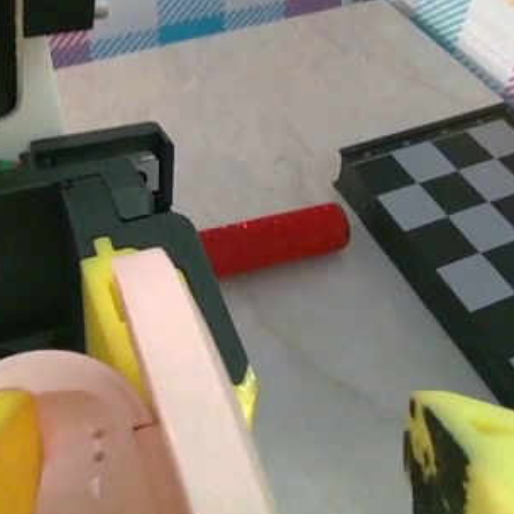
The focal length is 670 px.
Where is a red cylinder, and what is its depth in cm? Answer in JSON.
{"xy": [274, 240], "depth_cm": 51.0}
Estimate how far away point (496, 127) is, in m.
0.594
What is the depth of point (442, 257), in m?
0.487
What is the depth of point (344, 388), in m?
0.456
